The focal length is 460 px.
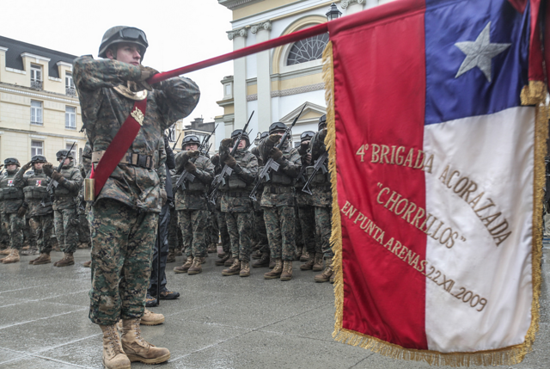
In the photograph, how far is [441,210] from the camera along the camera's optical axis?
6.68 feet

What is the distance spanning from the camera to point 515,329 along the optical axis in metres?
1.90

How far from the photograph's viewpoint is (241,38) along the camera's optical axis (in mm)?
21531

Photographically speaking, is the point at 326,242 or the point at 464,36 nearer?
the point at 464,36

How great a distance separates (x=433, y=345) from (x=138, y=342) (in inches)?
78.7

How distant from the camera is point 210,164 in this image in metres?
7.89

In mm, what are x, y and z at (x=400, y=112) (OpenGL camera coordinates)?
(581, 335, -2127)

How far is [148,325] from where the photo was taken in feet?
13.4

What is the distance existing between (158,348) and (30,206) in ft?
26.5

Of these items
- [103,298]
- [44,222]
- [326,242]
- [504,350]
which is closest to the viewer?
[504,350]

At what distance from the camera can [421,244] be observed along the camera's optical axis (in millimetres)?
2068

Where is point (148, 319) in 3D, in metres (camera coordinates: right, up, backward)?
(-1.13, -1.20, -4.07)

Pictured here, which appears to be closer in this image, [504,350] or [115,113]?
[504,350]

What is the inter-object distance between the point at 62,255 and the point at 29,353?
826cm

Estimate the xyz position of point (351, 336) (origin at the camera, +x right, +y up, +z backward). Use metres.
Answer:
(0.38, -0.75, -2.27)

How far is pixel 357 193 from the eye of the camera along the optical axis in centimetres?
224

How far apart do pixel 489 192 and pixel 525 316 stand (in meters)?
0.54

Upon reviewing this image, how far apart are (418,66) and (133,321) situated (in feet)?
8.09

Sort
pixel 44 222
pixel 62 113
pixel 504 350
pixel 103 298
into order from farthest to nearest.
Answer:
pixel 62 113 > pixel 44 222 > pixel 103 298 > pixel 504 350

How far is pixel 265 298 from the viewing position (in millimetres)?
5000

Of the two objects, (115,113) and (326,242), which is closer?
(115,113)

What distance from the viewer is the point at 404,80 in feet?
6.93

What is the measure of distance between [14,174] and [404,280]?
11.2 m
